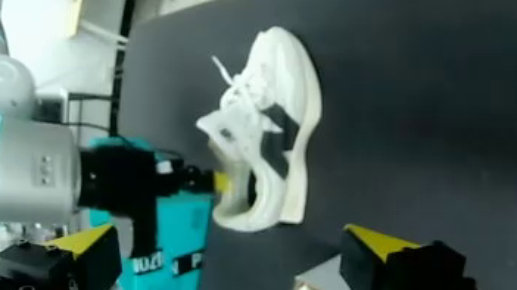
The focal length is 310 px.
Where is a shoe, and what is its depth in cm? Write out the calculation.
Location: (268, 112)
Endpoints: (239, 230), (274, 29)
Span in the image = sqrt((274 - 239)^2 + (230 - 29)^2) = 204 px
True span: about 27.9 cm
Distance from the camera = focal length * true span / span in the image = 310 * 27.9 / 204 = 42.4 cm
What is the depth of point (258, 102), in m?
0.397
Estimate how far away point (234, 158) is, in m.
0.386
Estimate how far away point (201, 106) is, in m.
0.655
